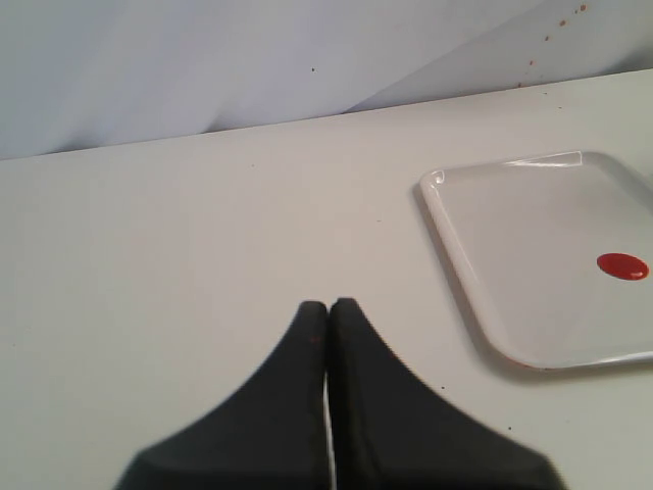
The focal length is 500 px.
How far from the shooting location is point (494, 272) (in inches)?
15.49

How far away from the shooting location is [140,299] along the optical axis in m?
0.419

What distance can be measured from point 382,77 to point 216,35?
0.713 feet

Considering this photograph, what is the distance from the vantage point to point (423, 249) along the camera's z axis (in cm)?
42.7

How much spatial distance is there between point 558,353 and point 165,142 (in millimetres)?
549

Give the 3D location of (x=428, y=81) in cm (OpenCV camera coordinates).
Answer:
(13.9, -19.0, 67.9)

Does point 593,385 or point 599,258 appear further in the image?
point 599,258

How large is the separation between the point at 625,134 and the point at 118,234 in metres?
0.545

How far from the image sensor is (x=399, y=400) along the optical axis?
0.073 metres

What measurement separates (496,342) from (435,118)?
376mm

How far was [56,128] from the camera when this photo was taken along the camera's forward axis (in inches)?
26.60

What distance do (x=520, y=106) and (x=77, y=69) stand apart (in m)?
0.560

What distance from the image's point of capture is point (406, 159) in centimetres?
56.4

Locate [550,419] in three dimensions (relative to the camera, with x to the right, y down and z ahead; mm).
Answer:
(128, 112, 288)

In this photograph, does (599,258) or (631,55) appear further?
(631,55)

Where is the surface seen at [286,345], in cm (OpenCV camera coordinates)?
(-0.7, 2.3, 9.6)

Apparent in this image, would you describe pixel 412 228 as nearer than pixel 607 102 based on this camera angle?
Yes

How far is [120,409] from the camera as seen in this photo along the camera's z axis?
330mm

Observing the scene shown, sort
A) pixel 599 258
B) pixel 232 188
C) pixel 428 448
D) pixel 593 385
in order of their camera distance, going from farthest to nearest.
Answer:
pixel 232 188 > pixel 599 258 > pixel 593 385 > pixel 428 448

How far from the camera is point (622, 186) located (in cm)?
46.7

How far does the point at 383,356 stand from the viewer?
0.291 feet

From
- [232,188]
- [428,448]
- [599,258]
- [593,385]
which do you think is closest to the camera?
[428,448]

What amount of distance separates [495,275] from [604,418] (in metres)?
0.129
